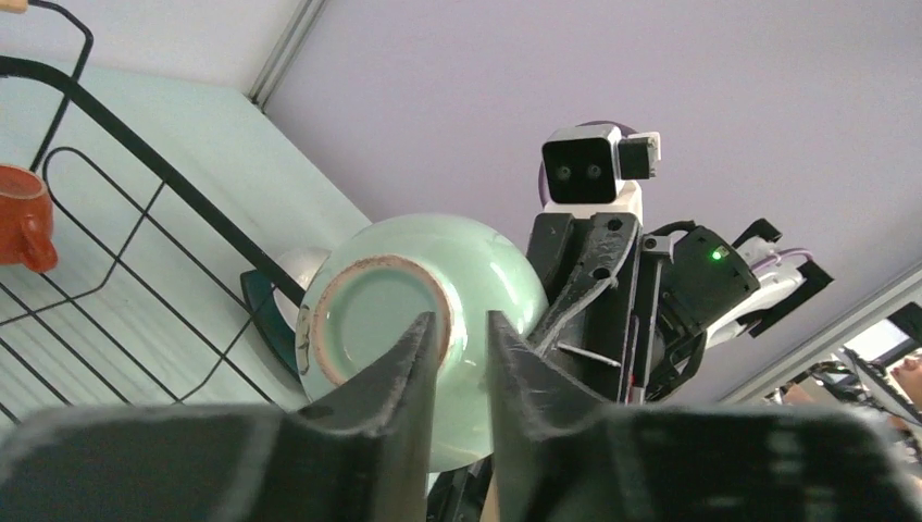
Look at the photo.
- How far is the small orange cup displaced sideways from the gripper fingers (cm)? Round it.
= left 32
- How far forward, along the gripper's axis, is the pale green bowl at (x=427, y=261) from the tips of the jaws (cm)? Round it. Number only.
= 3
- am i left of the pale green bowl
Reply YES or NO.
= NO.
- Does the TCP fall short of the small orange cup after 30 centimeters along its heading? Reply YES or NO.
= NO.
